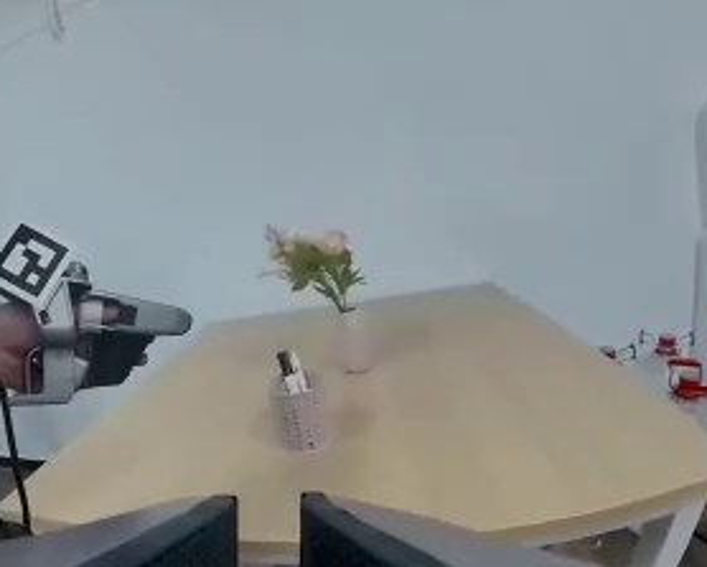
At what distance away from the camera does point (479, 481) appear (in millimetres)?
423

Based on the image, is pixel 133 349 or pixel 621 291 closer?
pixel 133 349

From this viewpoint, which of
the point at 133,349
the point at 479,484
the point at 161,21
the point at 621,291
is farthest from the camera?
the point at 621,291

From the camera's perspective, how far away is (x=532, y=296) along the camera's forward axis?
1341 millimetres

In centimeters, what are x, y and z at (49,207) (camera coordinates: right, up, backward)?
(-120.6, 33.3, -123.4)

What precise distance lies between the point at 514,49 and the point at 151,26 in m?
1.267

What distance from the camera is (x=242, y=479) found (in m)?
0.464

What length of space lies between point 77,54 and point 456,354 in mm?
1667

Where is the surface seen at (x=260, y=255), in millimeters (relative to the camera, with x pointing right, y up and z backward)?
(-316, 99, -1296)

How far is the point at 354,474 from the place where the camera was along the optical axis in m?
0.462

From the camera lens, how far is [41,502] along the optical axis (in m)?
0.394

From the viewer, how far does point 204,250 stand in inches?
50.69

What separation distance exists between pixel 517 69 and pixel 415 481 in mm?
1309

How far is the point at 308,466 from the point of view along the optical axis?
1.586 ft

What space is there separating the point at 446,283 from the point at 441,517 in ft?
3.304

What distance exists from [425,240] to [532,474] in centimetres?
95.1

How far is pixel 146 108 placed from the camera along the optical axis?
1185 millimetres

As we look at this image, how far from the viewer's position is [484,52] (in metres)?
1.195

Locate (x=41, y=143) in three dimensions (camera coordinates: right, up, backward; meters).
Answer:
(-1.221, 0.598, -1.185)

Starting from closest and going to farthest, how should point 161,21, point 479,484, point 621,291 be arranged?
point 479,484 → point 161,21 → point 621,291

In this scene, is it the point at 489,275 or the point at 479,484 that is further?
the point at 489,275

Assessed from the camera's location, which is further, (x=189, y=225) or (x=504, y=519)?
(x=189, y=225)

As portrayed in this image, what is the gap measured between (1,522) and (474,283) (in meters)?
2.126
